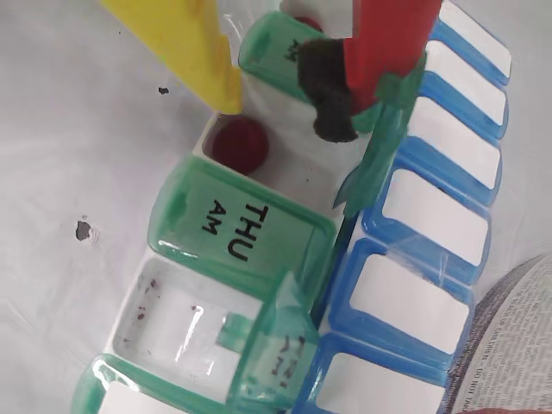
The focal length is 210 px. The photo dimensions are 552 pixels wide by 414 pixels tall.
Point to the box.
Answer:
(233, 228)

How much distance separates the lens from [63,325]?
0.147 metres

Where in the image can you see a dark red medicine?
(238,141)
